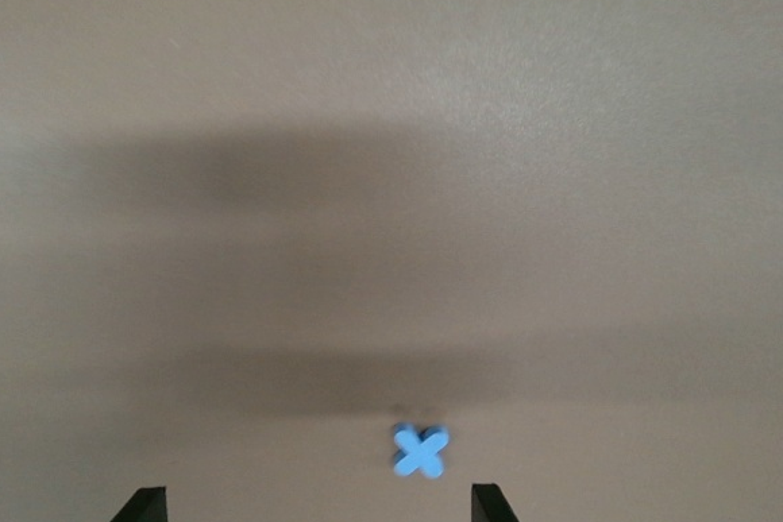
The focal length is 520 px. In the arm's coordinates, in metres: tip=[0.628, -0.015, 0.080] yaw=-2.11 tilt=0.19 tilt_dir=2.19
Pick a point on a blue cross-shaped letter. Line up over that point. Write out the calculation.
Blue cross-shaped letter: pixel (420, 451)
Where the gripper would land: (342, 384)
Error right in the image ≈ 0.036 m
Error up in the image ≈ -0.031 m
Image right, in the arm's axes = (cos(yaw), sin(yaw)) = (cos(-2.11), sin(-2.11)) = (-0.513, -0.858)
Image up, in the arm's axes = (-sin(yaw), cos(yaw)) = (0.858, -0.513)
Move = error right · image right + error up · image up = 0.036 · (-0.513, -0.858) + (-0.031) · (0.858, -0.513) = (-0.045, -0.015) m
Goal = tip + move = (0.628, -0.015) + (-0.045, -0.015) = (0.583, -0.030) m
Distance to move = √((-0.045)² + (-0.015)²) = 0.047 m
Lined up to begin with (within 0.02 m)? 0.047 ≥ 0.02, so no
